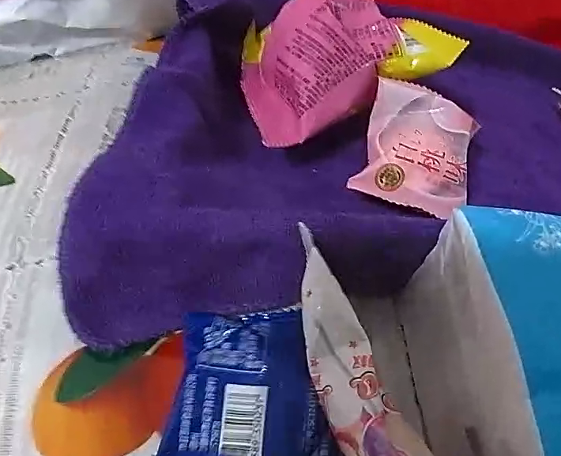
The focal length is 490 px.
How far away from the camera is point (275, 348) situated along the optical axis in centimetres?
13.7

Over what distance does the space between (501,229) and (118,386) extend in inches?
4.90

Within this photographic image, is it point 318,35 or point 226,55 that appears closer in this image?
point 318,35

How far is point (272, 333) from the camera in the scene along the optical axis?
0.14 meters

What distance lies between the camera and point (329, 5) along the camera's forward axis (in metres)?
0.21

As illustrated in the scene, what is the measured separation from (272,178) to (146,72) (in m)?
0.07

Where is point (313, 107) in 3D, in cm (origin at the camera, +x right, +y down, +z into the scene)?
(1.2, -5.1, 20.2)

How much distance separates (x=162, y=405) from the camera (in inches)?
5.55

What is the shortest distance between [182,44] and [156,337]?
0.14 m

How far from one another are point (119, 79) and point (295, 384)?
0.21m

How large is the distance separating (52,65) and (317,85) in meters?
0.19

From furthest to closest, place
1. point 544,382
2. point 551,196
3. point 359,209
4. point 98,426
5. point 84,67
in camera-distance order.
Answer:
point 84,67, point 551,196, point 359,209, point 98,426, point 544,382

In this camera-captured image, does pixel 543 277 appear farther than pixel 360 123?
No

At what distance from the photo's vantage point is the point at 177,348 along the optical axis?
0.504ft

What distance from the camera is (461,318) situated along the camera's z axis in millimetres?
125

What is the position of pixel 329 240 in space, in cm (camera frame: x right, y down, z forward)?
(1.5, 0.4, 14.7)

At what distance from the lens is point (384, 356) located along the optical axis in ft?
0.52

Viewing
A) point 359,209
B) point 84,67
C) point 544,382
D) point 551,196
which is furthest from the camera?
point 84,67

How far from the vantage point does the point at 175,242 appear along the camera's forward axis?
141mm

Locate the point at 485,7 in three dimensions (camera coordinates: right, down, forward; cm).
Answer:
(12.9, -16.6, 30.1)

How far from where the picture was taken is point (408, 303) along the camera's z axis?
162mm

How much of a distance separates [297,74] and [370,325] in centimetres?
11.1

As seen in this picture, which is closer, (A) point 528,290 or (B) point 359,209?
(A) point 528,290
